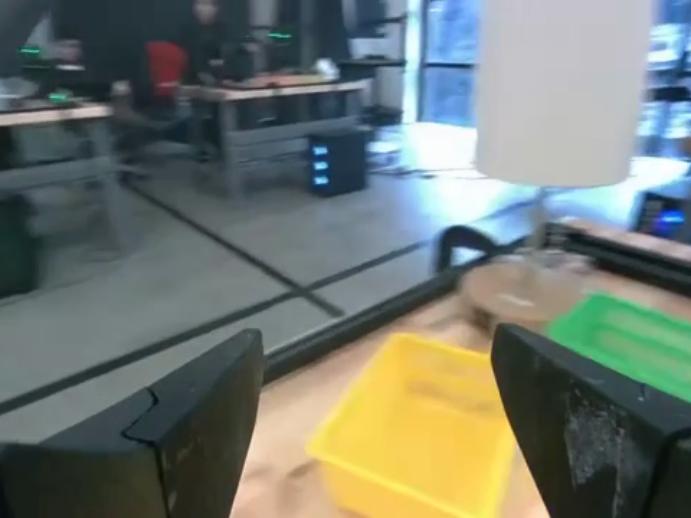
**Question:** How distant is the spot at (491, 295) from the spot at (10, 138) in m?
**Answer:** 2.85m

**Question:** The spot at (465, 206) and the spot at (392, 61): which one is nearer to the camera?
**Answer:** the spot at (465, 206)

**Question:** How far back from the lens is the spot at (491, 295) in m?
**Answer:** 0.52m

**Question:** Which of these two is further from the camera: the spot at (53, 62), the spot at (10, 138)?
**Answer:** the spot at (53, 62)

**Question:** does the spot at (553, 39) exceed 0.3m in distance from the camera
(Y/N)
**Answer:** Y

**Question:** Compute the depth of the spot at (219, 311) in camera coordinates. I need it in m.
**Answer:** 2.19m

